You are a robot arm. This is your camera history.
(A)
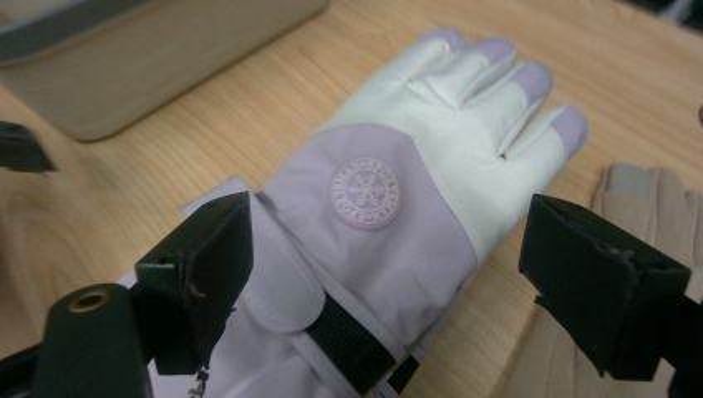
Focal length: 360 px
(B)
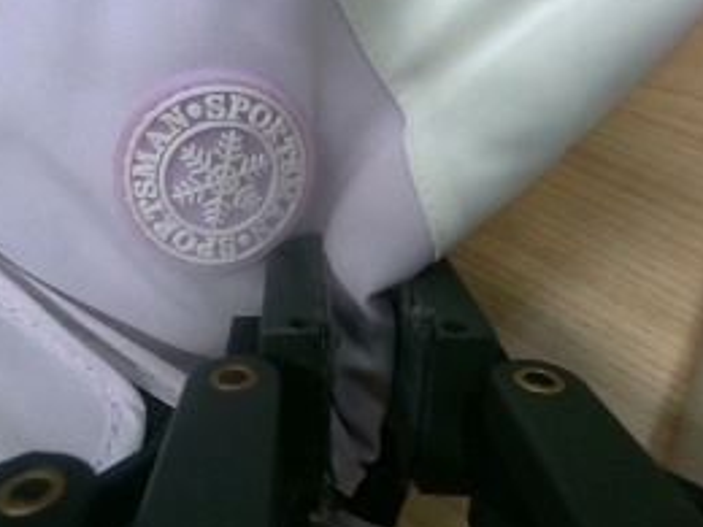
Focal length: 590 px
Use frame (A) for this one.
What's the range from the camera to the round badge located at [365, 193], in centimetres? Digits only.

13.9

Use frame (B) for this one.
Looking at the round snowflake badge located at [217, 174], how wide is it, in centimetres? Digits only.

2.7

